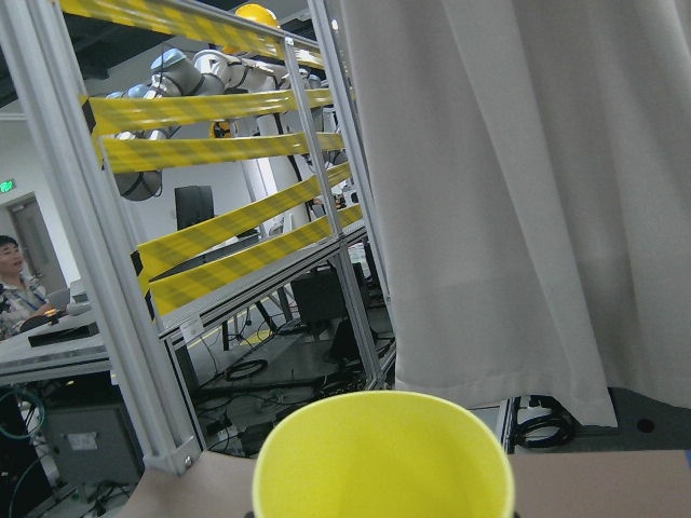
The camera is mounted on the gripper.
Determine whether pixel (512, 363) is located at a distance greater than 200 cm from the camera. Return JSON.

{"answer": false}

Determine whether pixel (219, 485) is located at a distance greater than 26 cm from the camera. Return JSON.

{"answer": true}

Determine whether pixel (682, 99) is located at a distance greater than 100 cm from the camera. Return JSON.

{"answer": false}

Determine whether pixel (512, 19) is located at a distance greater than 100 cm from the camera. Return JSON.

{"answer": false}

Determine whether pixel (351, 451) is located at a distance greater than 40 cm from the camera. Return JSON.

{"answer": false}

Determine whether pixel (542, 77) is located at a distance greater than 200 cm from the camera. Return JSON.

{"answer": false}

